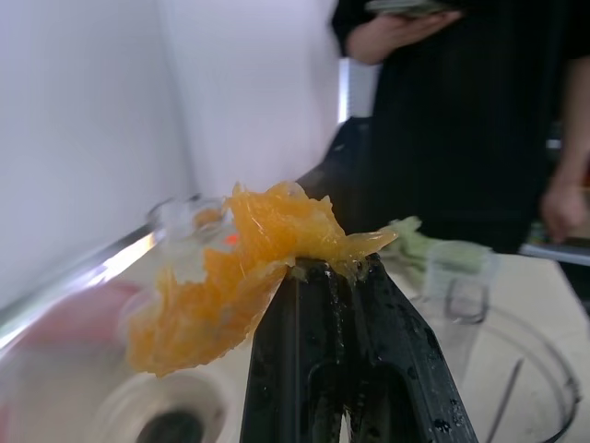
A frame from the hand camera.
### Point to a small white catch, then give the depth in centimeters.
There isn't a small white catch in this view.

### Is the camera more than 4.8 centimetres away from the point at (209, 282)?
yes

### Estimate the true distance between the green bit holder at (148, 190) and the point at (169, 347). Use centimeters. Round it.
I can't spot any green bit holder.

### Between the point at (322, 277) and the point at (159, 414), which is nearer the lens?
Of the point at (322, 277) and the point at (159, 414), the one nearer the lens is the point at (322, 277).

